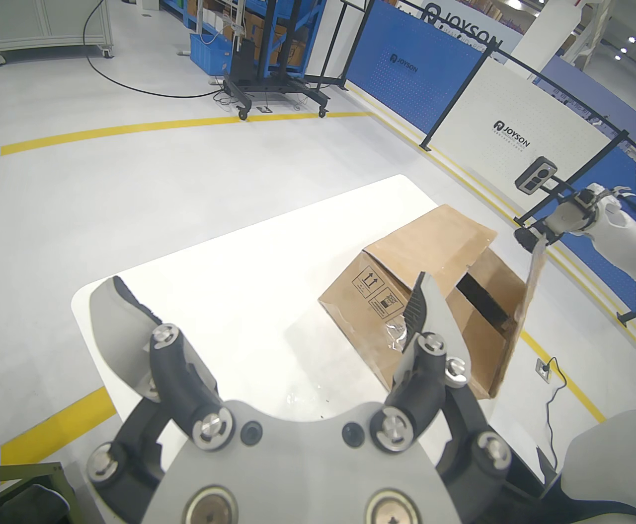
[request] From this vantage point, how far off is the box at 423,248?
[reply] Maybe 349 millimetres.
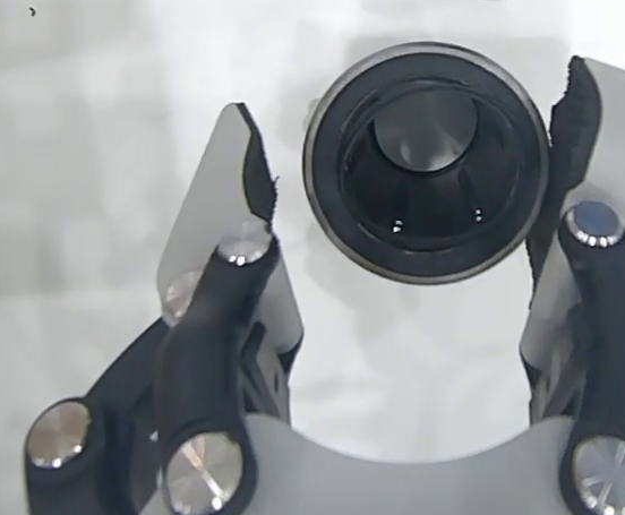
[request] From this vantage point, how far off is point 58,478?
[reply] Maybe 83 millimetres.
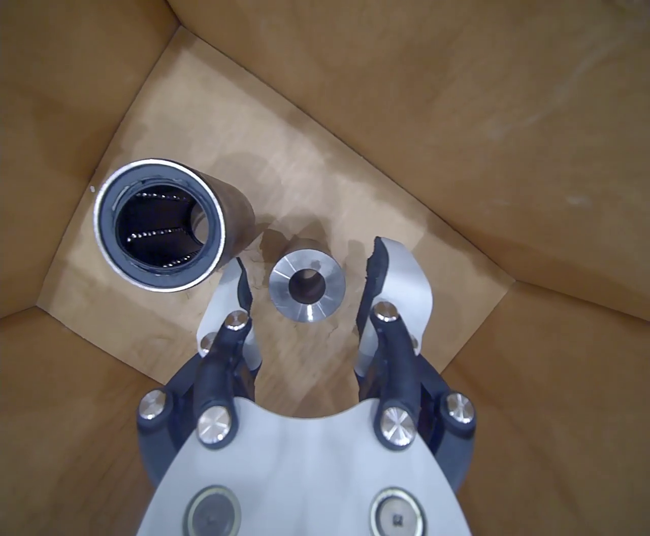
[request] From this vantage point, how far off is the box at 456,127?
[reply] Maybe 78 millimetres.
